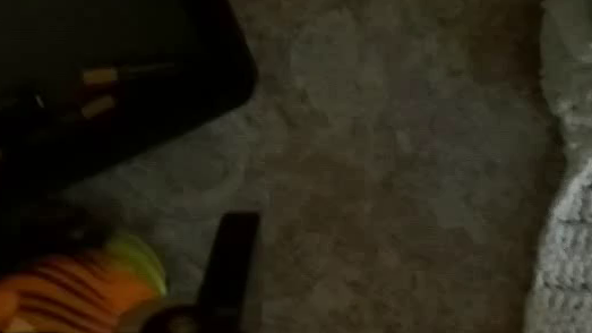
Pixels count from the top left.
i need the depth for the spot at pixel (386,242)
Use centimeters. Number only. 38.3
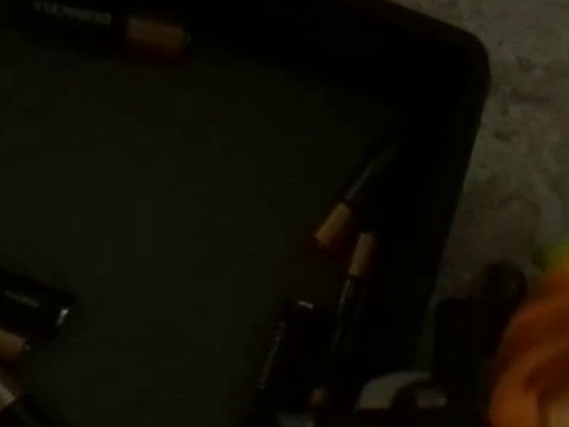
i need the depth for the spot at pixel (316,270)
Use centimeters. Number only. 27.3
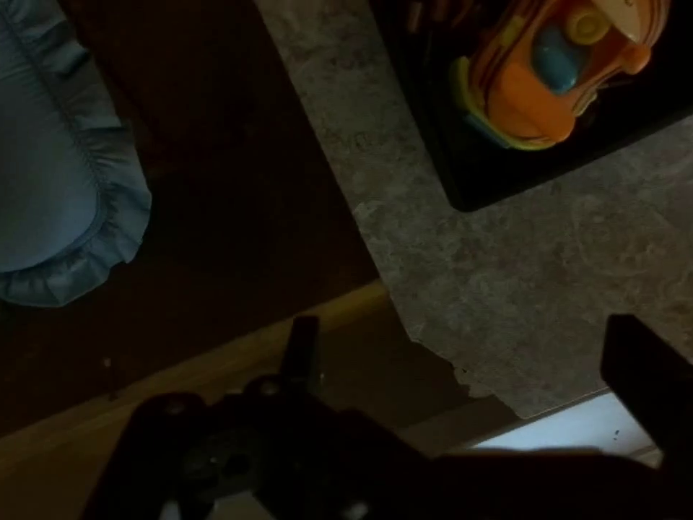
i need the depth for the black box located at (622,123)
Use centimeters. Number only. 31.2
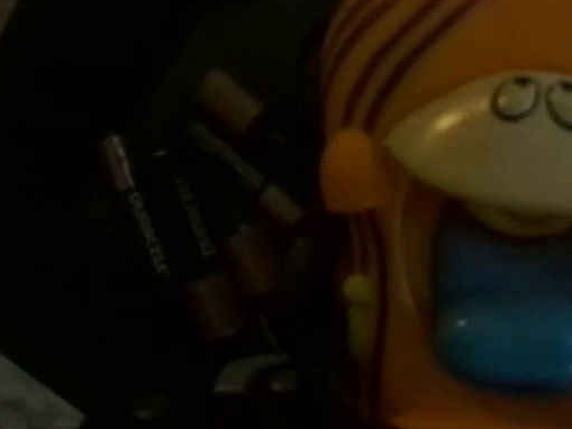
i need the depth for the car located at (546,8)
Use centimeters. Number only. 13.7
